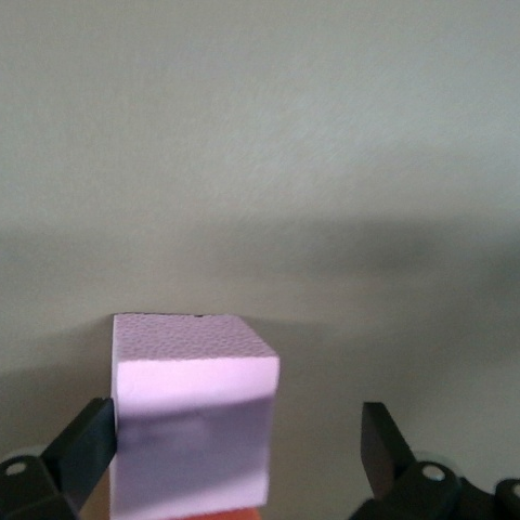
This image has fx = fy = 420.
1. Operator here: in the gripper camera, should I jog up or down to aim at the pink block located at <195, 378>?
Up
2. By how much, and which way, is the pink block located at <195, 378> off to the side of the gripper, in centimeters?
Left 1.4 cm
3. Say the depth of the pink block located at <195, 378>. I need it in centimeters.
14.8 cm
